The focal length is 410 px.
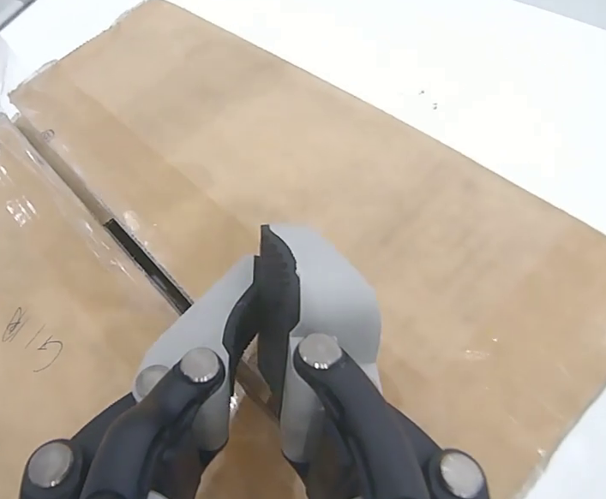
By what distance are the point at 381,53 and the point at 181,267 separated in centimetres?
35.9

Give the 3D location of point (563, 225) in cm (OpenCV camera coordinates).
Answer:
(9.2, -0.8, 15.3)

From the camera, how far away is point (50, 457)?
0.213 ft

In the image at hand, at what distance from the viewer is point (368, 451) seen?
0.067 m

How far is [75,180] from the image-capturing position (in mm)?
203

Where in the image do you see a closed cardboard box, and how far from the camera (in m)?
[416,233], 0.161 m

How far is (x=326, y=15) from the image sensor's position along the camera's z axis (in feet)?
1.539

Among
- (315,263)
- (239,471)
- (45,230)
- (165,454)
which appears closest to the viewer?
(165,454)

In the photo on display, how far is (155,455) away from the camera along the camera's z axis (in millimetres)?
65

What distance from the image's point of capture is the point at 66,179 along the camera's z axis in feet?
0.683

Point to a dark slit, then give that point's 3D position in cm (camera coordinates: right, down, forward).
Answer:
[135, 249], at (-7.8, 0.1, 18.1)

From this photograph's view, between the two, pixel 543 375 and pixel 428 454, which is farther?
pixel 543 375

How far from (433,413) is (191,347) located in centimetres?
8.2

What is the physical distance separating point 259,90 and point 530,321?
0.159m

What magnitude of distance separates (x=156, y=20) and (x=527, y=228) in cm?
24.1

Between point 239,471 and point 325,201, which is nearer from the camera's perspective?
point 239,471

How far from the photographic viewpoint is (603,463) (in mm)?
255

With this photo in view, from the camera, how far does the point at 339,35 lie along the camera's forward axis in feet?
1.482

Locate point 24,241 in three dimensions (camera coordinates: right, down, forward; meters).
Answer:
(-0.138, -0.003, 0.188)
